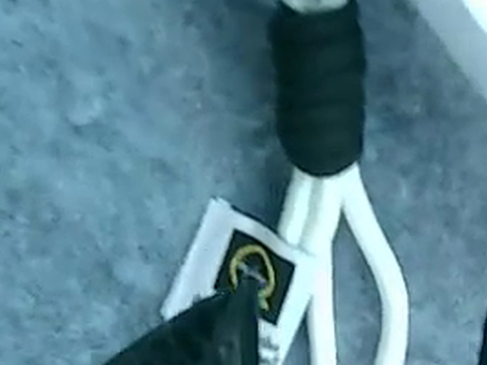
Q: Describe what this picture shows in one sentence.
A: A black gripper tip is at a small white tag with a yellow mark on a dark square, beside white cords bound with black wrapping on a mottled blue-grey surface.
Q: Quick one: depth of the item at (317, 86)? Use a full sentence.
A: The item at (317, 86) lies at roughly 15.2 cm from the camera.
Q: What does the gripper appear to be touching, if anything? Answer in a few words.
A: A small white tag
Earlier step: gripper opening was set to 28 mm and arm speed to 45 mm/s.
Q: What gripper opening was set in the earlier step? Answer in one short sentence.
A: The gripper opening was set to 28 mm.
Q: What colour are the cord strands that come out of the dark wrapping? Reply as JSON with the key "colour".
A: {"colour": "white"}
